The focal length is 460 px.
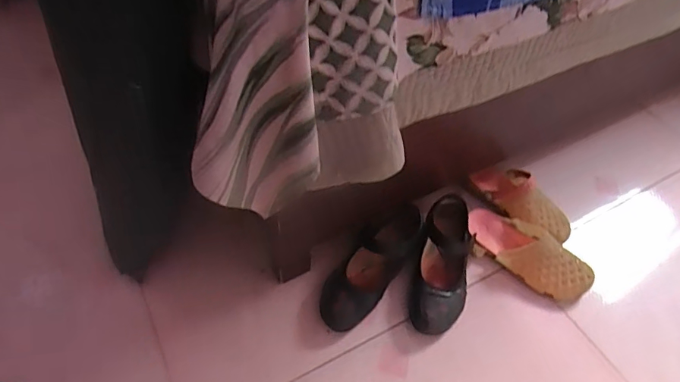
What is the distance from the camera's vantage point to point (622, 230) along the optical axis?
852mm

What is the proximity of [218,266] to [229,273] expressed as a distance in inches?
0.90

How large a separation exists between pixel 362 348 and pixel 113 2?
0.57 metres

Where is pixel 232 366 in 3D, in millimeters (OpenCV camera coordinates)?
(-162, 265, 693)

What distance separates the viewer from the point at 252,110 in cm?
44.6

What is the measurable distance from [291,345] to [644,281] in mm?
623

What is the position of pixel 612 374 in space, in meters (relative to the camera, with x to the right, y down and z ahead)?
(0.422, 0.284, 0.711)

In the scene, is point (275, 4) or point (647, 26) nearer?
point (275, 4)

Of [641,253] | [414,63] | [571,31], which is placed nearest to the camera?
[414,63]

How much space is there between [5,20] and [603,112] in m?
1.39

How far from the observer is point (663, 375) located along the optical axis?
0.71 meters

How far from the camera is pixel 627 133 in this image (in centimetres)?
103.7

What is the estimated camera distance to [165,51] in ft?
1.83

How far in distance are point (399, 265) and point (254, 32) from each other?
1.552 feet

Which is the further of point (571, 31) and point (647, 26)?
point (647, 26)

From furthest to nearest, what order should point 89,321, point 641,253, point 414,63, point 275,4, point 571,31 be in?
point 641,253 → point 89,321 → point 571,31 → point 414,63 → point 275,4

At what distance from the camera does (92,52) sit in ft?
1.91

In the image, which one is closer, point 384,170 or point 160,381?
point 384,170

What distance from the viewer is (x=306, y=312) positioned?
2.373ft

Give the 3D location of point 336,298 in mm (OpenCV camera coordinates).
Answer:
(-5, 169, 725)

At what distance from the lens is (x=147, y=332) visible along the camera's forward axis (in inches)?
28.40

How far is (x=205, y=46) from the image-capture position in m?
0.55

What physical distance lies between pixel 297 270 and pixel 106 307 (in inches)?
11.94
